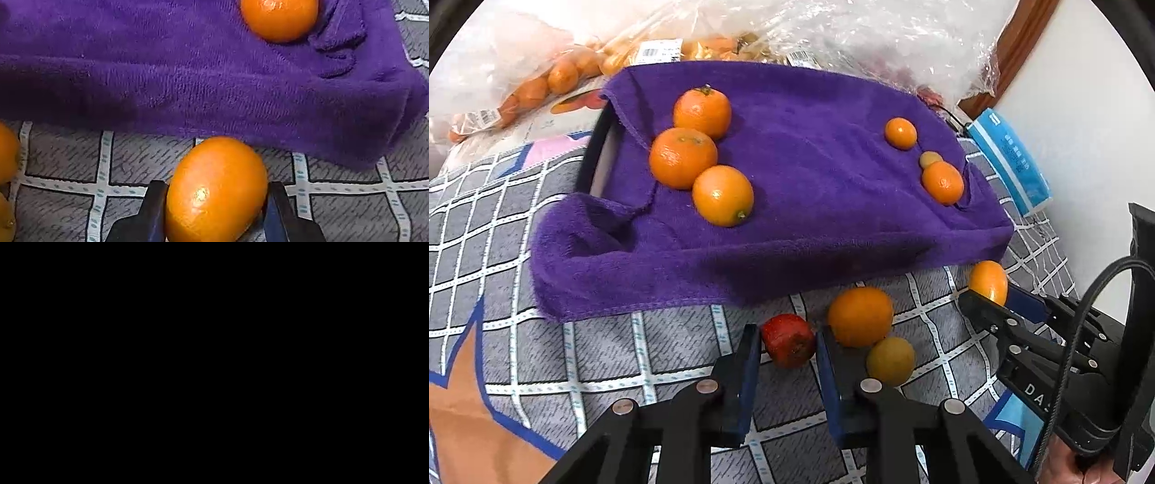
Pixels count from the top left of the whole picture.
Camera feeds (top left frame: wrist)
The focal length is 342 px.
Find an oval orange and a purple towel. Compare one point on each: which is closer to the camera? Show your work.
Oval orange: at (216, 187), depth ≈ 10.2 cm
Purple towel: at (127, 38), depth ≈ 17.2 cm
Comparison: 10.2 < 17.2
Closer to the camera: oval orange
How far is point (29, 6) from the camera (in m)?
0.184
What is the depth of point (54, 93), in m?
0.129
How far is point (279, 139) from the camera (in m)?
0.139
